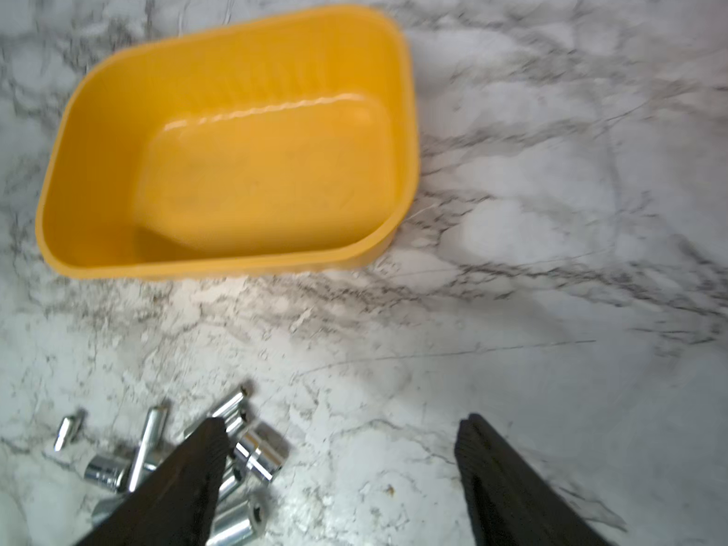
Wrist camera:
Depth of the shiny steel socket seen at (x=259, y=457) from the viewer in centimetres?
Looks like 20.0 centimeters.
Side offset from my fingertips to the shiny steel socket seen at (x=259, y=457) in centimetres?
Something like 5.6 centimeters to the left.
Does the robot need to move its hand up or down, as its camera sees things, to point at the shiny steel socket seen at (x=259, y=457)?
The gripper should go down.
